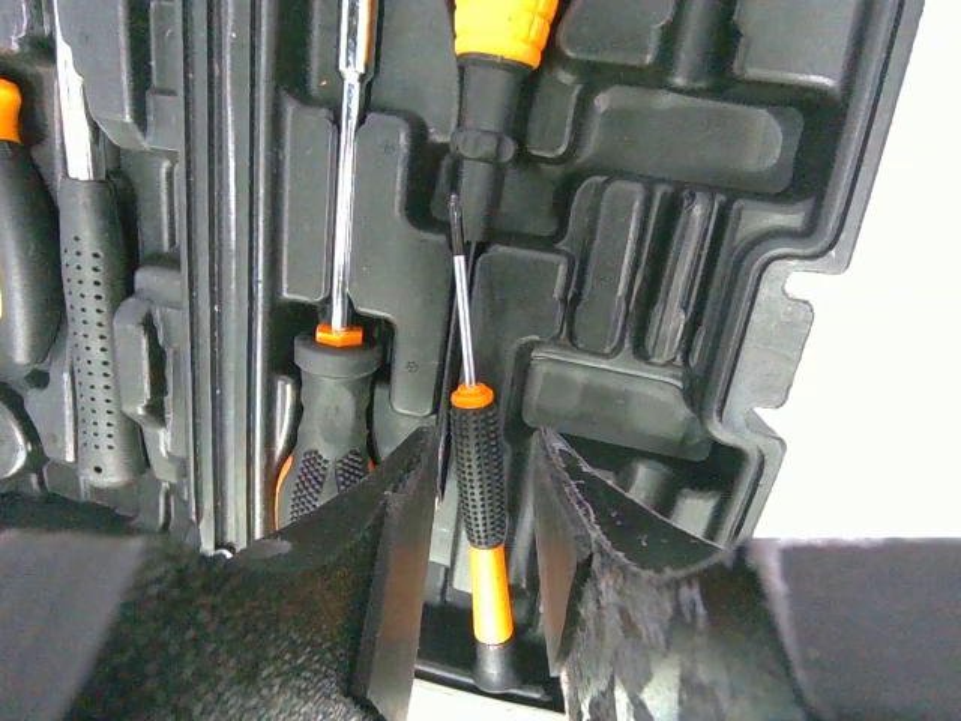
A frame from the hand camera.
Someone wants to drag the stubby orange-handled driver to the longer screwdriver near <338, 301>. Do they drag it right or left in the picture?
Left
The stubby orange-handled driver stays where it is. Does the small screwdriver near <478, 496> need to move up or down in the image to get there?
Up
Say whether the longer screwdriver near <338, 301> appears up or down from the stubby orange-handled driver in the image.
Down
